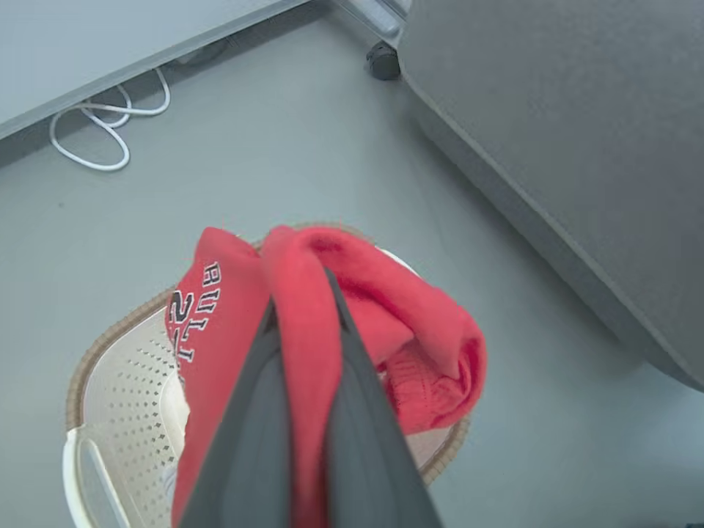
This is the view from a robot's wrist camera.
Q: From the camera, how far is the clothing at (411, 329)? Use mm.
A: 117 millimeters
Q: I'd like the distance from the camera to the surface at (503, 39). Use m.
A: 0.342 meters
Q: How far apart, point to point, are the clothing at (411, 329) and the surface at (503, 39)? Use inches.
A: 13.7 inches
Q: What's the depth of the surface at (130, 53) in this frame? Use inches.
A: 18.2 inches
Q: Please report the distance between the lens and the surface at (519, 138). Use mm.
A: 386 millimeters
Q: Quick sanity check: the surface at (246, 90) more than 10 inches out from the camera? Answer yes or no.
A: Yes
